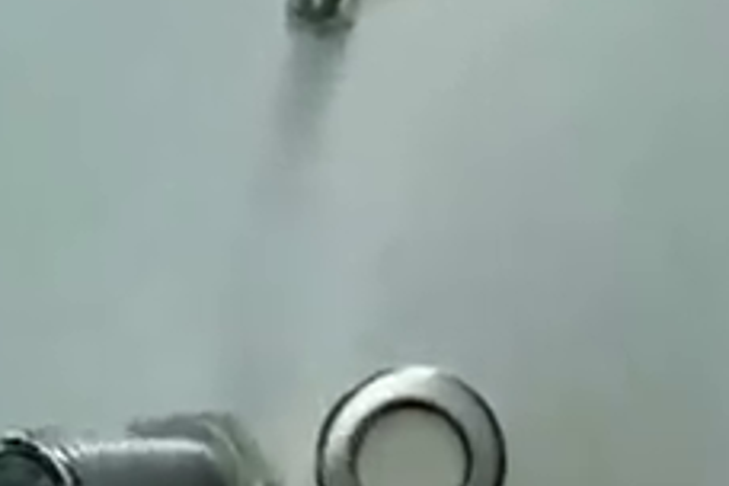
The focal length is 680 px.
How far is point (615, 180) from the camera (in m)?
0.14
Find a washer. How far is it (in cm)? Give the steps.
Pixel: (423, 388)
Edge pixels: (318, 460), (503, 460)
Span in the image = 503 − 318 = 185 px
Actual span ≈ 3.7 cm
Depth = focal length × actual span ÷ span in the image = 680 × 3.7 ÷ 185 = 13.6 cm
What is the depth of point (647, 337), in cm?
13.9
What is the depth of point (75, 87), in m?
0.15
